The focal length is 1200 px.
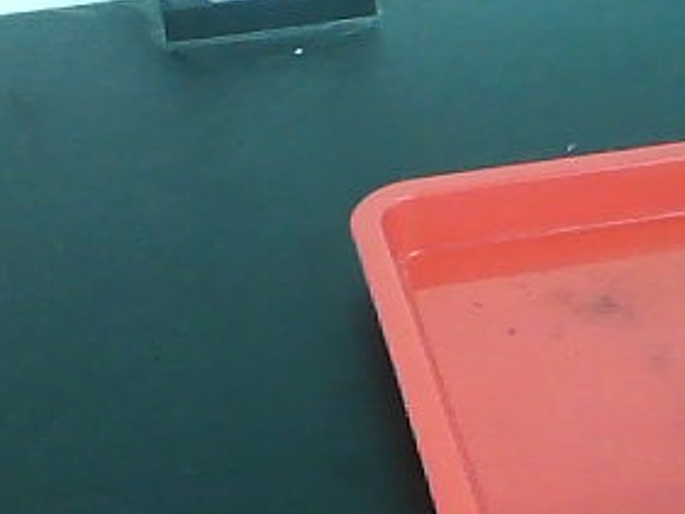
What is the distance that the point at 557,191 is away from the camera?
1.952 feet

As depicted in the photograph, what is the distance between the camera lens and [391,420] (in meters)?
0.50

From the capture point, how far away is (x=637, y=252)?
584 millimetres

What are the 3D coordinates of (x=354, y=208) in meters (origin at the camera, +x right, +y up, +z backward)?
(0.007, 0.026, -0.643)

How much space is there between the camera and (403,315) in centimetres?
50.4

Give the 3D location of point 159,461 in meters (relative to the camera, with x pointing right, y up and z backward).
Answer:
(-0.074, -0.083, -0.490)

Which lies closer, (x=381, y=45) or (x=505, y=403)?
(x=505, y=403)

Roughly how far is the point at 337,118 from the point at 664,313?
10.40 inches

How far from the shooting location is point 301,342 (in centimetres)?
54.8

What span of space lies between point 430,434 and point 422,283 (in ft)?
0.47

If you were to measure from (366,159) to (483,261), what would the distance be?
129 millimetres

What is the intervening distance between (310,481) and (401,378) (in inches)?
2.12

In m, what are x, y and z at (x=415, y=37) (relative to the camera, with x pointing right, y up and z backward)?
(0.050, 0.148, -0.819)

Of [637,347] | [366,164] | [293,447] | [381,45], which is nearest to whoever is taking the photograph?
[293,447]

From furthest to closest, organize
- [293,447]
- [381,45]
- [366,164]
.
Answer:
[381,45] → [366,164] → [293,447]

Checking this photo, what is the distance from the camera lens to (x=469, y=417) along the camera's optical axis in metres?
0.49

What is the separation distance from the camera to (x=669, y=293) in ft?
1.82

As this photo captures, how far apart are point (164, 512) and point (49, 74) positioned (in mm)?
423

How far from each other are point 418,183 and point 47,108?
0.28 m

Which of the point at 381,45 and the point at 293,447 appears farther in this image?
the point at 381,45

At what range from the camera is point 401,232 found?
1.921 ft

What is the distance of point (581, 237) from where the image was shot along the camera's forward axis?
59.7 cm

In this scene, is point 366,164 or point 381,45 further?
point 381,45
